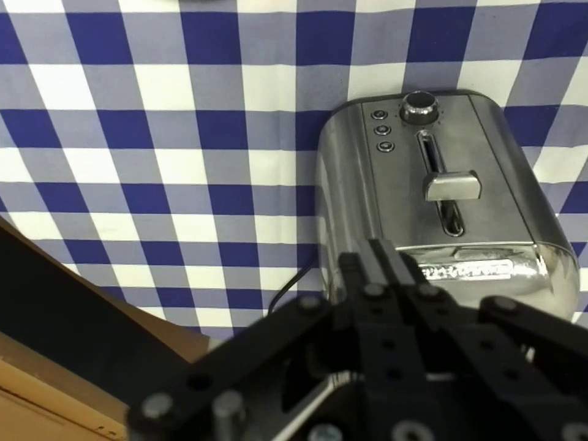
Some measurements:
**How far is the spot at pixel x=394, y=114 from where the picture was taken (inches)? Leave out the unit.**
13.6

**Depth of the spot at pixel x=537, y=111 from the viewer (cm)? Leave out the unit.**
38.3

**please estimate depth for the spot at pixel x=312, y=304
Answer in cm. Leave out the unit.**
11.9

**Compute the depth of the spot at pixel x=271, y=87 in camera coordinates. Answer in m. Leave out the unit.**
0.382

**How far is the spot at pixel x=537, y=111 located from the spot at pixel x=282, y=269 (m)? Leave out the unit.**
0.308

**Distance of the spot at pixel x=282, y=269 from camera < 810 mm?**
Yep

